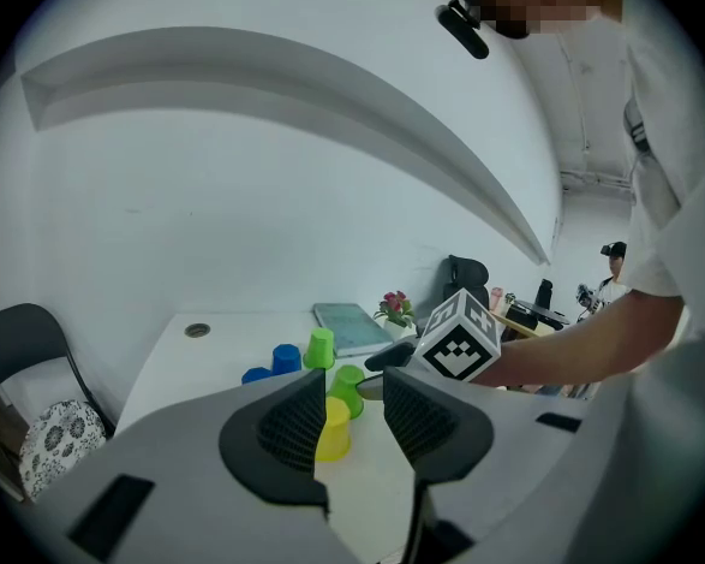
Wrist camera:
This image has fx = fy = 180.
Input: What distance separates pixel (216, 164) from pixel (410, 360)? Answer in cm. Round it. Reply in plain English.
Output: Measured point to point, pixel (216, 164) and pixel (410, 360) are 61cm apart.
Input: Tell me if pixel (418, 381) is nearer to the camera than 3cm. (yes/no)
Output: No.
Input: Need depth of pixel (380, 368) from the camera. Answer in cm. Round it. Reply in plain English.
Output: Pixel (380, 368) appears at a camera distance of 29cm.
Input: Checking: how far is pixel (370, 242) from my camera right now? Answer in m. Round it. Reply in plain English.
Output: Pixel (370, 242) has a depth from the camera of 0.65m.
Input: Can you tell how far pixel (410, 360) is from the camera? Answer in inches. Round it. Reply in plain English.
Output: Measured from the camera, pixel (410, 360) is 9in away.
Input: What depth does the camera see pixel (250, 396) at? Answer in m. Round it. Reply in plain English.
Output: The camera sees pixel (250, 396) at a depth of 0.07m.
